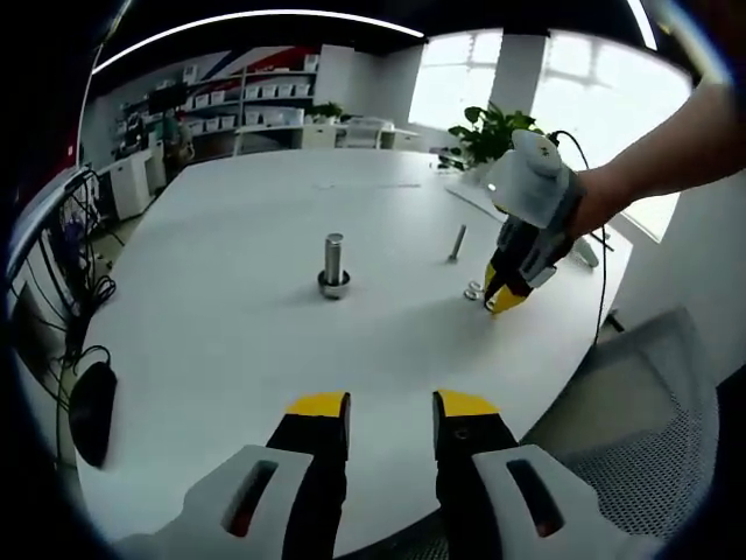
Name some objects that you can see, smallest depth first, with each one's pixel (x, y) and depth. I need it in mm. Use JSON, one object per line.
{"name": "green potted plant", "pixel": [487, 137], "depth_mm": 796}
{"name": "white cabinet", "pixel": [315, 137], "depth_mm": 2425}
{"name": "green potted plant", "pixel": [329, 112], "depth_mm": 2612}
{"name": "white storage bin", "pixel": [226, 121], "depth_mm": 3180}
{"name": "white storage bin", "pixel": [268, 91], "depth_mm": 3230}
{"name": "white storage bin", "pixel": [251, 117], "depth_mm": 3386}
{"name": "white storage bin", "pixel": [301, 90], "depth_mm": 3503}

